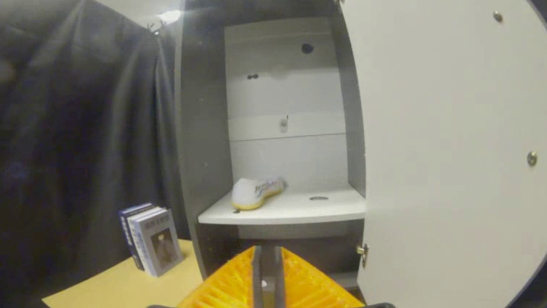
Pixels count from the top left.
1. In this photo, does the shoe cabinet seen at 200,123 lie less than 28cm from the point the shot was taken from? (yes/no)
no
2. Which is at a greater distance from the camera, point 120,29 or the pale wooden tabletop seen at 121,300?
point 120,29
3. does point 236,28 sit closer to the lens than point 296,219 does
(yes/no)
no
